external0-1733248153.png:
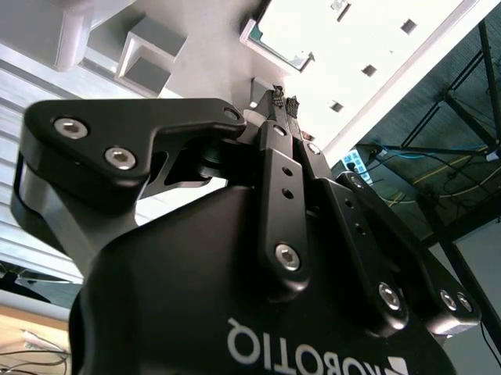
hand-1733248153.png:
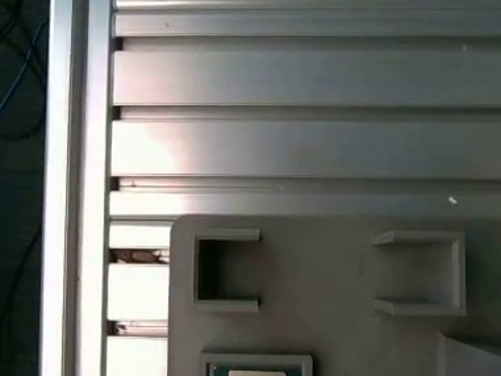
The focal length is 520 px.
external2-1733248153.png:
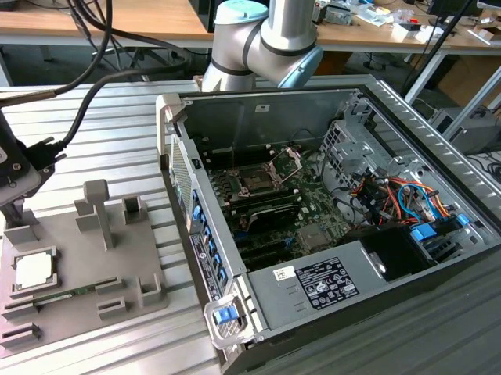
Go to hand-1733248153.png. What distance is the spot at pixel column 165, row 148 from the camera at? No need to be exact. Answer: About 29 cm.
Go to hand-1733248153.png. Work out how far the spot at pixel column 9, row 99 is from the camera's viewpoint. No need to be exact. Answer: About 115 cm.
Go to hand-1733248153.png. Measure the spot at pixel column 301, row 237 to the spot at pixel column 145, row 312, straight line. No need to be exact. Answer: About 9 cm.
